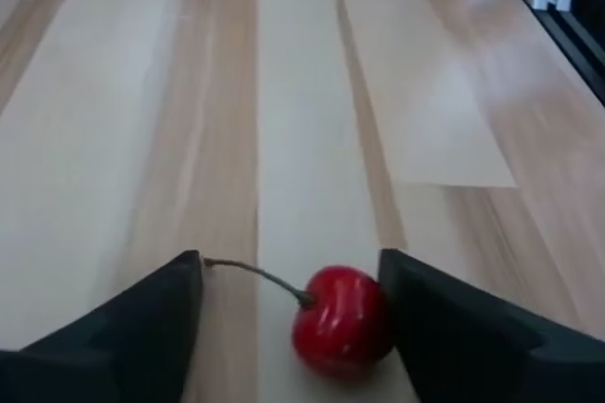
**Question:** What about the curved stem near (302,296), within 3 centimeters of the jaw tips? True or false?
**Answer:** true

